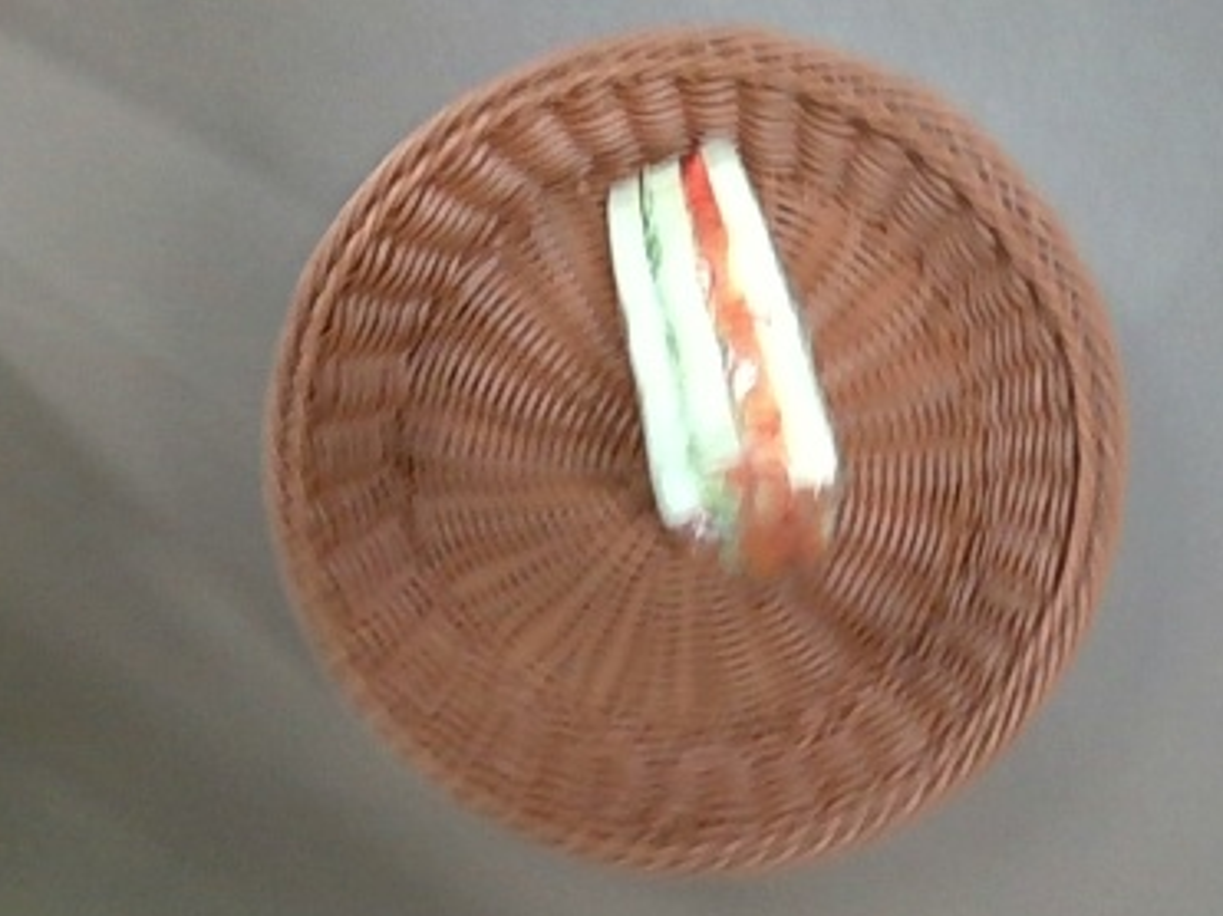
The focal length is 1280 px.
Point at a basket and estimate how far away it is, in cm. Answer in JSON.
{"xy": [644, 706], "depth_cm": 49.9}
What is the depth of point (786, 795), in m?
0.48
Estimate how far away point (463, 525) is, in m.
0.49
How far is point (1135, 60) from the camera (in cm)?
44.4
